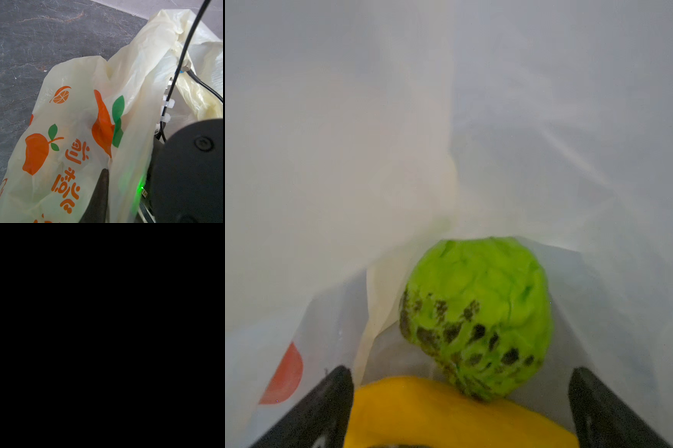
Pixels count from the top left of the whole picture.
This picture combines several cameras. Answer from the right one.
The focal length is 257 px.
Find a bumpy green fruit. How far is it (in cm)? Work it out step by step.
Position in the image: (481, 311)
Endpoints: (434, 361), (535, 257)
Size in pixels = sqrt((535 - 434)^2 + (361 - 257)^2) = 145 px
Actual size ≈ 6.7 cm
Distance = focal length * actual size / size in pixels = 257 * 6.7 / 145 = 11.9 cm
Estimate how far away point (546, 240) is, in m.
0.167
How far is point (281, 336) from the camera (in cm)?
18.9
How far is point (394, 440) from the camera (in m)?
0.122
